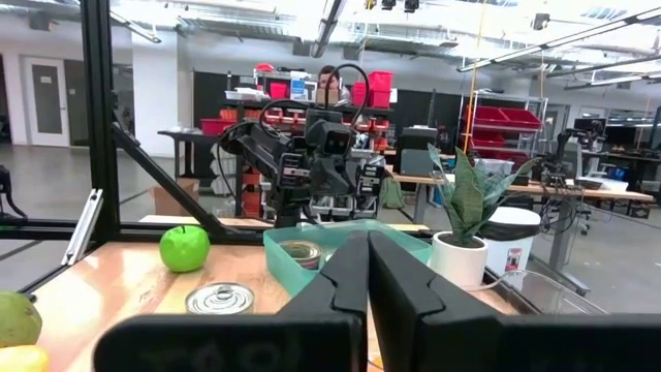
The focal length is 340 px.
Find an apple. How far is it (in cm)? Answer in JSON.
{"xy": [184, 243], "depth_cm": 54.9}
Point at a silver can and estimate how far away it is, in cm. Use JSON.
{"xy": [221, 299], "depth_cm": 43.8}
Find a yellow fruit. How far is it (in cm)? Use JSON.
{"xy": [22, 358], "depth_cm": 30.0}
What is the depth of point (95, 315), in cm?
43.4
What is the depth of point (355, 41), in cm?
484.7
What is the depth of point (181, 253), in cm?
54.5
